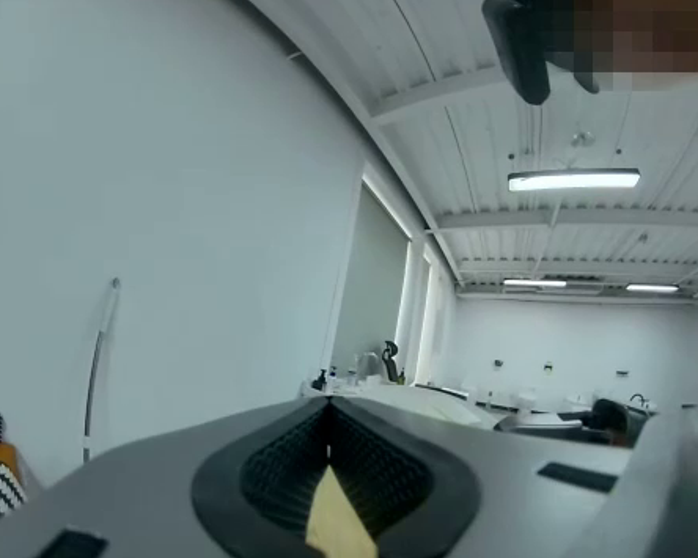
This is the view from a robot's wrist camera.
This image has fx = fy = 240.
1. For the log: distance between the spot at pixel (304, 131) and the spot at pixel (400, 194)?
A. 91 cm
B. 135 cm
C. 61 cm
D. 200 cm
B
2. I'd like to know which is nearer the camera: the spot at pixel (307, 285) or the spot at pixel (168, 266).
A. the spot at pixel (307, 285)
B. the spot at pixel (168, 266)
B
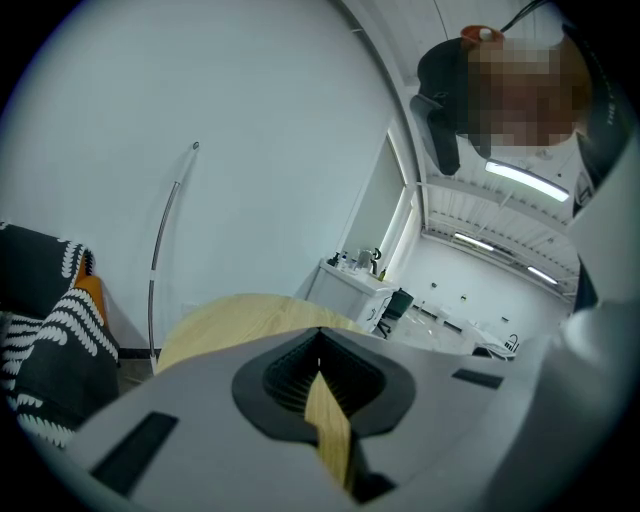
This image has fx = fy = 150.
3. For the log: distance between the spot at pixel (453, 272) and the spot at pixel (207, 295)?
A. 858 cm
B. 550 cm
B
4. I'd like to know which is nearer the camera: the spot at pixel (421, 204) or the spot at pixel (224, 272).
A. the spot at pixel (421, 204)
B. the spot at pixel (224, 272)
B
